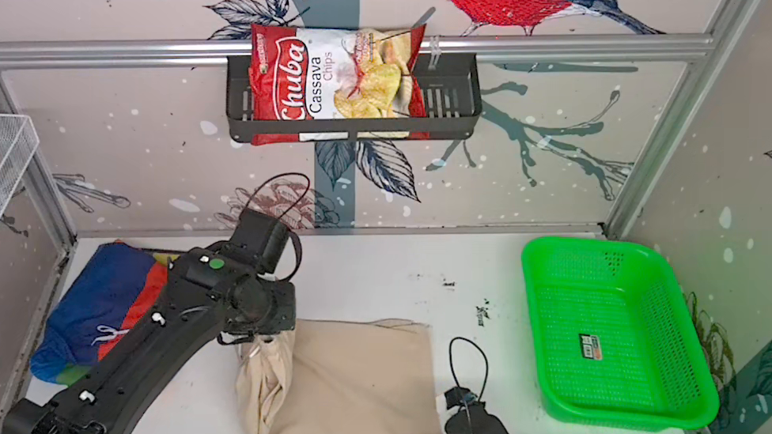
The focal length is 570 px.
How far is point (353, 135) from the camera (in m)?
0.937
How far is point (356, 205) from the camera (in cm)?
125.4
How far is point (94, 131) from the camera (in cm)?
110.6
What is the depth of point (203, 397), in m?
0.994
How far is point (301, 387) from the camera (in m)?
1.001
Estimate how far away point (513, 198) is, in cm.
125.3
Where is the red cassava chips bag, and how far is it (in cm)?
(380, 87), 90.9 cm
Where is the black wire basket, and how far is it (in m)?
(454, 111), 0.972 m
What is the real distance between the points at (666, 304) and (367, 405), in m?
0.568
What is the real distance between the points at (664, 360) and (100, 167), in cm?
111.5
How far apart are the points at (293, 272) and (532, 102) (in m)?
0.649
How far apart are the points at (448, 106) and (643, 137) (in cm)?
43.6
